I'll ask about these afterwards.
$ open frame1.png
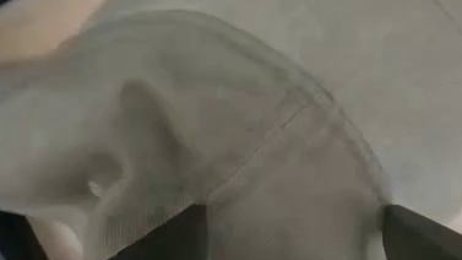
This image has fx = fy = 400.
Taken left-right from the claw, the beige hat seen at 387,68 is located 3cm to the right.
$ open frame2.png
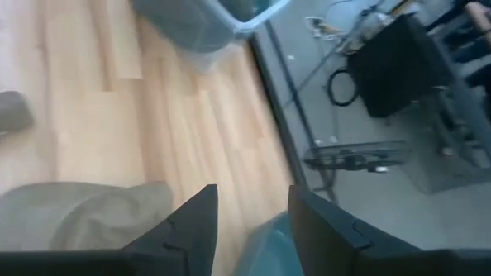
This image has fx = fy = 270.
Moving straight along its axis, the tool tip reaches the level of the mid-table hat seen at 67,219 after 15cm.
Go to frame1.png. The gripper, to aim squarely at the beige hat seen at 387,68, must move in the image up.
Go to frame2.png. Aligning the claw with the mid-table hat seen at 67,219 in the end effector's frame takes 19cm to the left and 12cm down.
